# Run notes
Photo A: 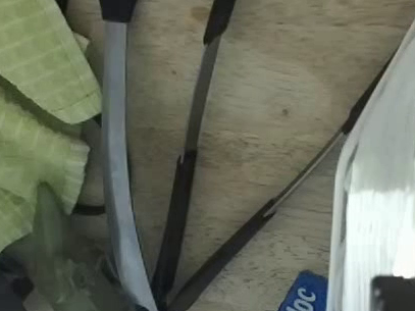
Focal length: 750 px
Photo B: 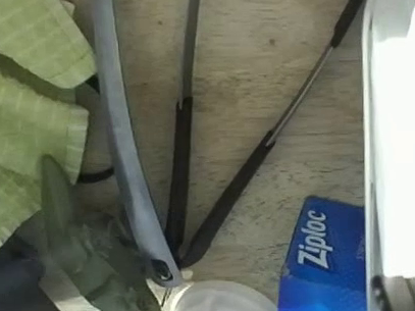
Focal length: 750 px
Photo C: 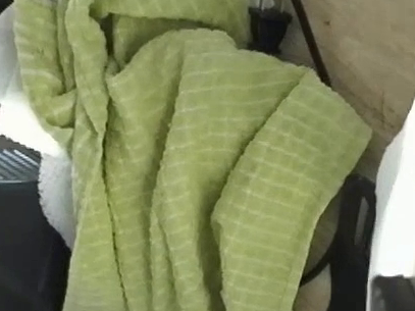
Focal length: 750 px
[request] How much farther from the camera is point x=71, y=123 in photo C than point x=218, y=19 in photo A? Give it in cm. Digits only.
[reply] 9.6
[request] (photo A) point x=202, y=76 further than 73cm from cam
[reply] No
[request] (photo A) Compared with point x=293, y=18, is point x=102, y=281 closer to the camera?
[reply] No
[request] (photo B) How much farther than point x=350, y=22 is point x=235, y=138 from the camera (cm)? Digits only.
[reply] 6.7
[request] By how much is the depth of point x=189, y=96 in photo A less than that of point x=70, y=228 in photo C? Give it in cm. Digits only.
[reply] 6.6
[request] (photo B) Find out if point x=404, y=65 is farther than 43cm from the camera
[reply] No
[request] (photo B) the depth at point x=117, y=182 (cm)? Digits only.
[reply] 47.5
